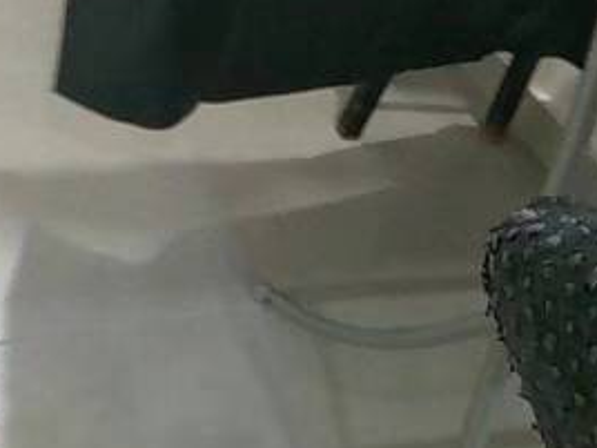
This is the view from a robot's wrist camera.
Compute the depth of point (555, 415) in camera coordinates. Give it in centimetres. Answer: about 9.2 centimetres
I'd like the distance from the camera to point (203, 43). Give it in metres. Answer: about 0.852 metres
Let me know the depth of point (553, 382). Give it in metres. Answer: about 0.093 metres
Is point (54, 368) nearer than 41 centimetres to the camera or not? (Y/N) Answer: N
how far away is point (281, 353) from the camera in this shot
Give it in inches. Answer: about 40.6 inches
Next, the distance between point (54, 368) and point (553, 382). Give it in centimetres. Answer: about 86.9 centimetres
